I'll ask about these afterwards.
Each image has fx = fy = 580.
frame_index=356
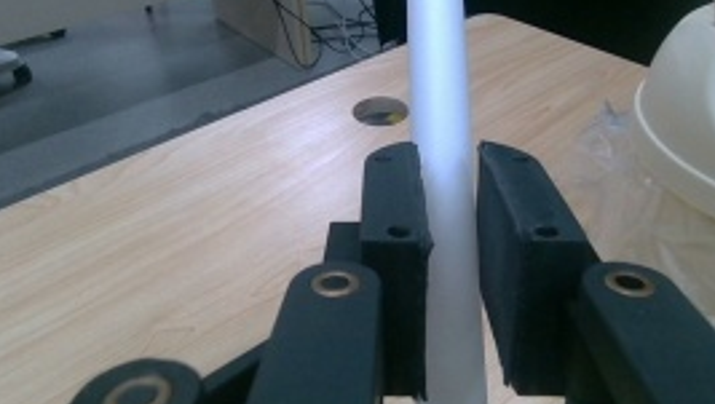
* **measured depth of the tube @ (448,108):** 11 centimeters
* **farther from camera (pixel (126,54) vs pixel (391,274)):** Pixel (126,54)
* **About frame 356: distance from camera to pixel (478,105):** 50 centimeters
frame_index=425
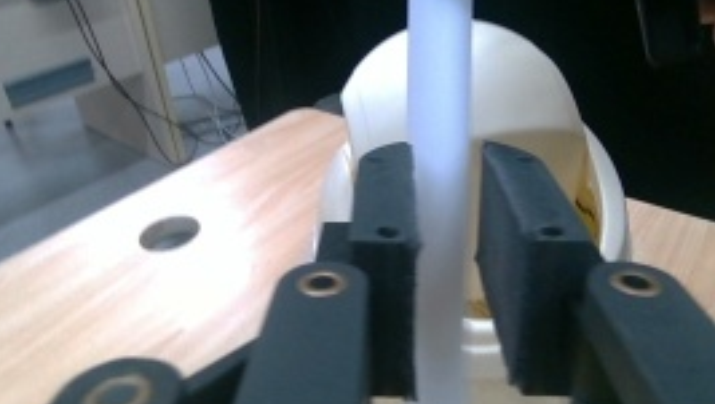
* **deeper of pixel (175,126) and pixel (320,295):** Pixel (175,126)
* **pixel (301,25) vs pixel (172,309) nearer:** Pixel (172,309)
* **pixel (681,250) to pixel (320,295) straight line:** 43 centimeters
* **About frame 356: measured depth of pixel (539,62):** 56 centimeters
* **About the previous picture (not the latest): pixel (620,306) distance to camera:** 7 centimeters
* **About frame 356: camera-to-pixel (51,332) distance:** 33 centimeters
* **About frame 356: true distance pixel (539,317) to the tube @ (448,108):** 4 centimeters
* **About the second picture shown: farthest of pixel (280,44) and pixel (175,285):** Pixel (280,44)
